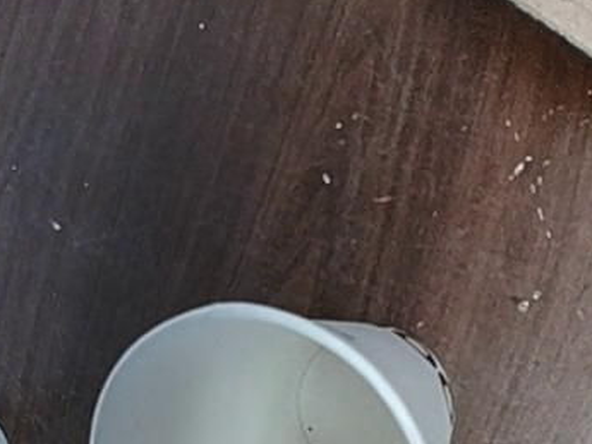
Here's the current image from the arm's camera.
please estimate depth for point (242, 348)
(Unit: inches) About 6 inches.
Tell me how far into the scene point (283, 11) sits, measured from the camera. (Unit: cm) About 24 centimetres.
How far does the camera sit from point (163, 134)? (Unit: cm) About 27 centimetres.
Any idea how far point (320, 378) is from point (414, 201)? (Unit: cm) About 8 centimetres.
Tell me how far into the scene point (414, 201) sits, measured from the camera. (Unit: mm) About 216 millimetres.
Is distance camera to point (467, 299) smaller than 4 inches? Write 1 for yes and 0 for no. 0
